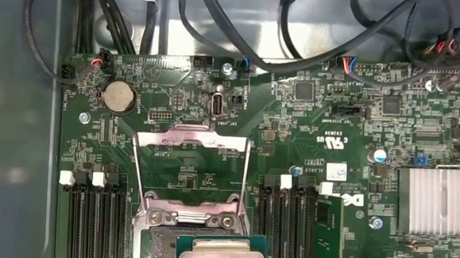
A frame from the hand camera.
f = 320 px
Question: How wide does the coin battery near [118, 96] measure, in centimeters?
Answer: 2.3

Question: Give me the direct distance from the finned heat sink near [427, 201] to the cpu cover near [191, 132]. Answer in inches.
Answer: 6.0

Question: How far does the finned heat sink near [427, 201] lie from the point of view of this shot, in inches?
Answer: 7.5

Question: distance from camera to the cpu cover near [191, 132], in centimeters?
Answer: 20.7

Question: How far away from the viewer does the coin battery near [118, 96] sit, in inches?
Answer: 8.1

